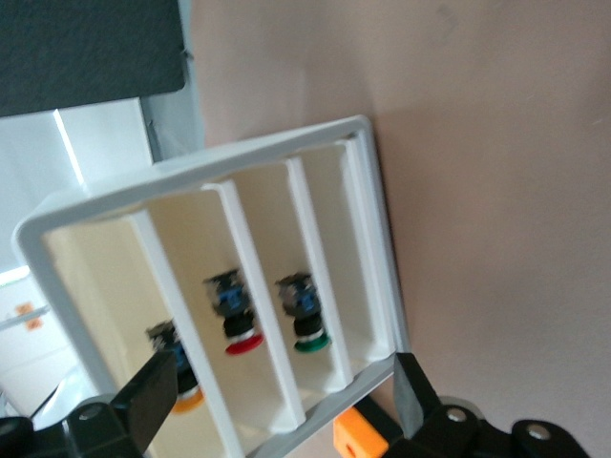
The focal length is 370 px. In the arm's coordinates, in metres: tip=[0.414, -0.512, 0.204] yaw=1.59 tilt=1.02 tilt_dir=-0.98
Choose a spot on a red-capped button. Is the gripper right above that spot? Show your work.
Red-capped button: pixel (244, 344)
Spot straight below the gripper: (524, 223)
Gap right in the image ≈ -0.141 m
Gap up in the image ≈ -0.137 m
Image right, in the arm's axes = (cos(yaw), sin(yaw)) = (cos(1.59), sin(1.59)) = (-0.019, 1.000)
Image up, in the arm's axes = (-sin(yaw), cos(yaw)) = (-1.000, -0.019)
Move = gap right × image right + gap up × image up = -0.141 × (-0.019, 1.000) + (-0.137) × (-1.000, -0.019) = (0.140, -0.138) m
New position = tip + move = (0.414, -0.512) + (0.140, -0.138) = (0.554, -0.650) m
Length of the move = √(0.140² + (-0.138)²) = 0.197 m
Lined up (within 0.02 m)? 0.197 ≥ 0.02, so no
